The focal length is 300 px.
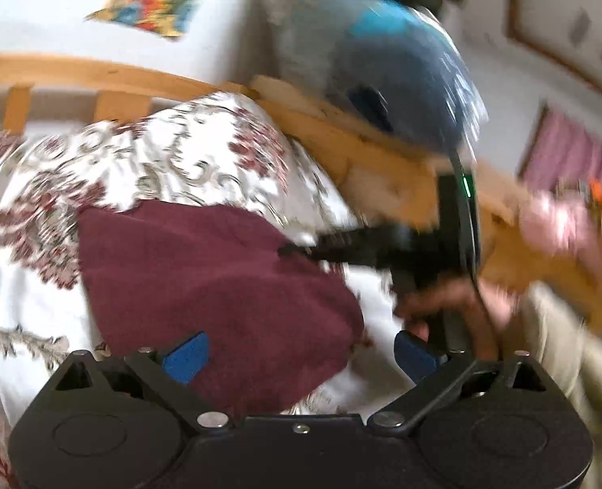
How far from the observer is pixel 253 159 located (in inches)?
19.46

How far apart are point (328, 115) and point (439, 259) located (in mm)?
505

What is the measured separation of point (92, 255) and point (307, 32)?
565mm

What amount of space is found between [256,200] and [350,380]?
0.28 meters

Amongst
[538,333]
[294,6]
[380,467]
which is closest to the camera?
[380,467]

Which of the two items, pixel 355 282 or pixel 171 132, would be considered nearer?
pixel 355 282

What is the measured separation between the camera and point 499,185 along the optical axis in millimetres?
467

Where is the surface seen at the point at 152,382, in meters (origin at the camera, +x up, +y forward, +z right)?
(-0.038, 0.071, -0.042)

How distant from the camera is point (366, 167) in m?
0.58

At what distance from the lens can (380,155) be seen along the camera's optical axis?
1.821ft

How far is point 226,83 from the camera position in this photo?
2.244ft

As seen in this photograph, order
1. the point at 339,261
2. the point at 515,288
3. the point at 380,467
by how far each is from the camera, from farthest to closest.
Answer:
the point at 515,288 > the point at 339,261 > the point at 380,467

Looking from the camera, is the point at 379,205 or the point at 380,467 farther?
the point at 379,205

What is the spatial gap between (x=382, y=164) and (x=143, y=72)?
0.51m

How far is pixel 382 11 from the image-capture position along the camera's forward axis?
17.73 inches

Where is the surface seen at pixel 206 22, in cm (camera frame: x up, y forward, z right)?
(53.7, 55.0, -22.4)

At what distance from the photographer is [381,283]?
0.36 m

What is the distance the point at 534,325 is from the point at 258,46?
34.07 inches

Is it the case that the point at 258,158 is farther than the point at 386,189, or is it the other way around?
the point at 386,189

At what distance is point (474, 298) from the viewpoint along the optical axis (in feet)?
0.65

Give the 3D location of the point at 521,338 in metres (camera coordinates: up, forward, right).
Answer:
(-0.067, 0.171, 0.165)

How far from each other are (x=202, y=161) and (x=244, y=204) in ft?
0.35

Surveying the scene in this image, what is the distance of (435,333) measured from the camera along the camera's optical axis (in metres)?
0.21
